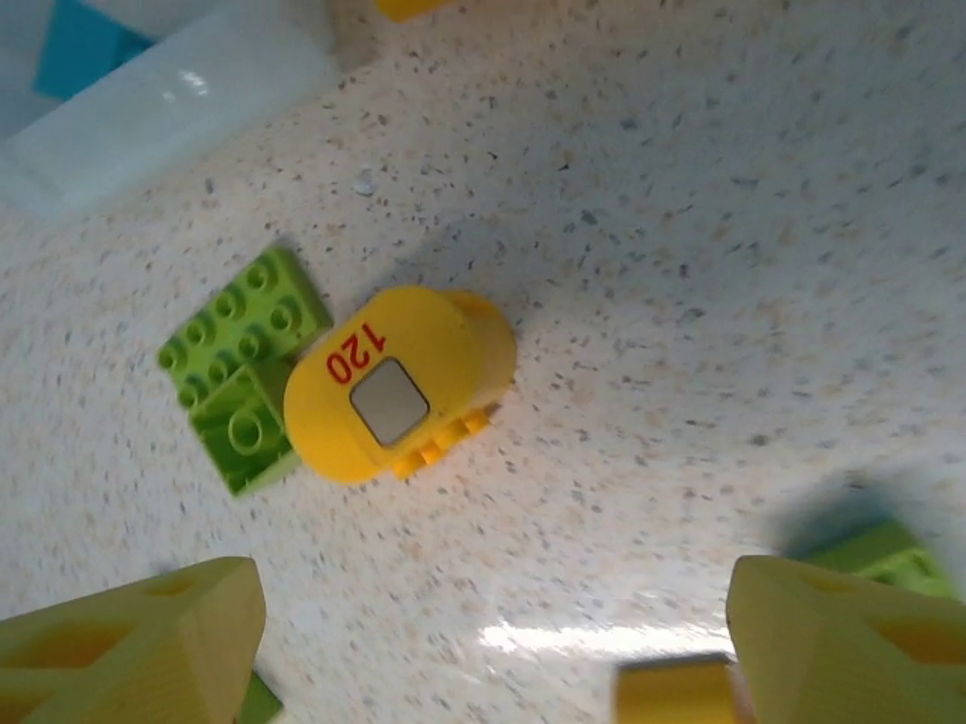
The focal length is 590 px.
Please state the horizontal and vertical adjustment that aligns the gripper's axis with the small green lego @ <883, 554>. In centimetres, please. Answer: 8.5 cm right; 2.0 cm down
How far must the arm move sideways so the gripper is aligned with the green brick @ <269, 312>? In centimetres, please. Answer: 7.0 cm left
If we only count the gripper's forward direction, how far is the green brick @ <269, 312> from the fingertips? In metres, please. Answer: approximately 0.107 m
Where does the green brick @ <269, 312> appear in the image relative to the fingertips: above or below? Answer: above
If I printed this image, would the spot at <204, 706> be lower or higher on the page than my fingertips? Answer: lower
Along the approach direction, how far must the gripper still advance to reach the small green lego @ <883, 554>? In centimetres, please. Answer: approximately 2.8 cm
